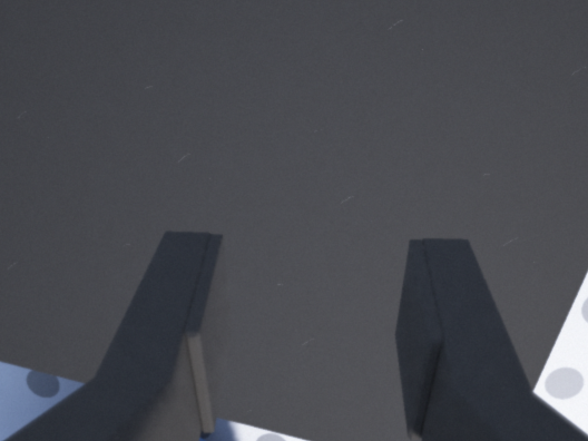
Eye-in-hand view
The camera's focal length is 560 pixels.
Question: what depth is point (288,10) at
Answer in m.
Answer: 0.195 m

Question: what depth is the box at (305,139) at
Answer in m.
Answer: 0.208 m

Question: what depth is point (3,201) at
Answer in m.
Answer: 0.230 m

